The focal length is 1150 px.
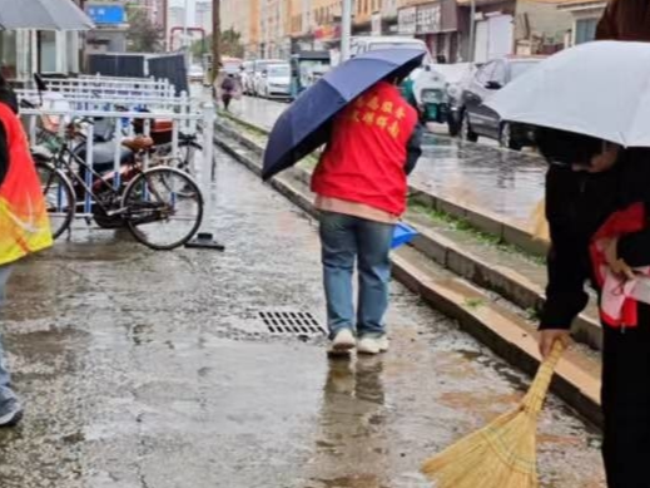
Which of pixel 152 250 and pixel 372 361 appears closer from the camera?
pixel 372 361

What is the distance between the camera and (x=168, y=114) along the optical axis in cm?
1009

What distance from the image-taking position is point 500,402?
596cm

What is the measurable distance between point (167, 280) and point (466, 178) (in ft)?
24.5

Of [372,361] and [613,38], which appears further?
[372,361]

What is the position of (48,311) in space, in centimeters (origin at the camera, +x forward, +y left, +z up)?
(742, 179, -44)

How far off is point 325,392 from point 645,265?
2620 millimetres

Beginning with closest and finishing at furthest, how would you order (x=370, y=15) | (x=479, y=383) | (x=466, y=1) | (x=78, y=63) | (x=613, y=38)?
(x=613, y=38) < (x=479, y=383) < (x=78, y=63) < (x=466, y=1) < (x=370, y=15)

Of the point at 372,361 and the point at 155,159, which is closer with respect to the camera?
the point at 372,361

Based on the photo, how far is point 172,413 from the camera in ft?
18.0

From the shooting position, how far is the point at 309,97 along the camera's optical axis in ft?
20.9

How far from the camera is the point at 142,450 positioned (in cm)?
497

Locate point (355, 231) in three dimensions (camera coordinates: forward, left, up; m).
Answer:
(6.49, -0.17, 0.07)

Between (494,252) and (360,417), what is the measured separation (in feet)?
13.3

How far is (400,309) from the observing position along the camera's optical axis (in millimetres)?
8171

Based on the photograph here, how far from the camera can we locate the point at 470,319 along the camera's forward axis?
7.49 metres

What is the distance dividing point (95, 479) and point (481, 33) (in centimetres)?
4645

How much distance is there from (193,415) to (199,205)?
469 cm

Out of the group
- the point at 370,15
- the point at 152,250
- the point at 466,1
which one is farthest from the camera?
the point at 370,15

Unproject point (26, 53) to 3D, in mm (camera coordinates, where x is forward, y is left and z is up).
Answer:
(21909, 5695, 3637)

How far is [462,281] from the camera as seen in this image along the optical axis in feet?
28.9

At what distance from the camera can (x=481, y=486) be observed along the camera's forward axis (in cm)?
390

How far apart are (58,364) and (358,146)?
2019mm
